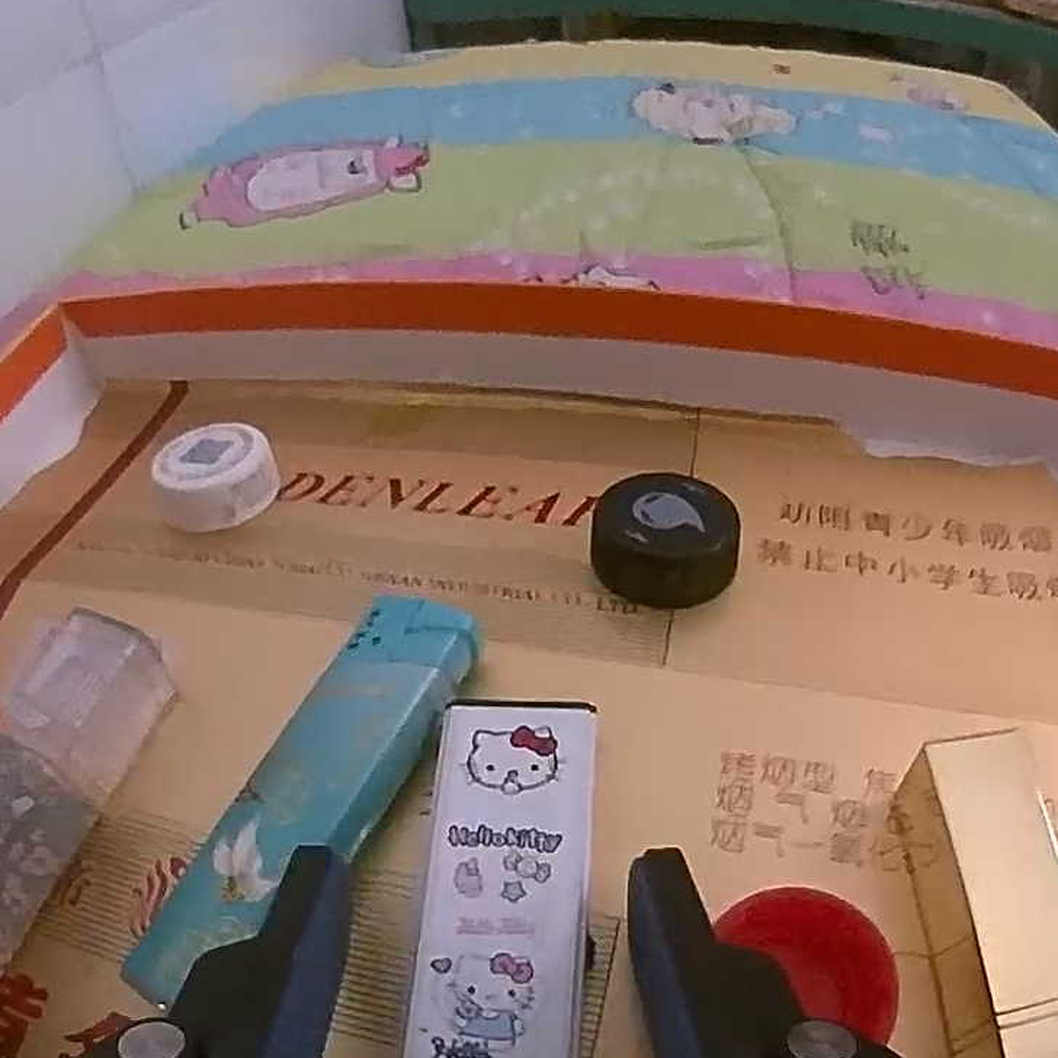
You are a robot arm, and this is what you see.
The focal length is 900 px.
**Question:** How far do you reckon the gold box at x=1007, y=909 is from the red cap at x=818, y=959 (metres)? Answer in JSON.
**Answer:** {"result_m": 0.029}

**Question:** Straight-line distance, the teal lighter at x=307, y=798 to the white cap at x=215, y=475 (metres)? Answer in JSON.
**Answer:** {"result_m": 0.090}

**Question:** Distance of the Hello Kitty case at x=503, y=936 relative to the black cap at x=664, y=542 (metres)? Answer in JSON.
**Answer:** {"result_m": 0.081}

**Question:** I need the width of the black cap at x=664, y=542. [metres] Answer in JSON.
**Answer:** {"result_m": 0.029}

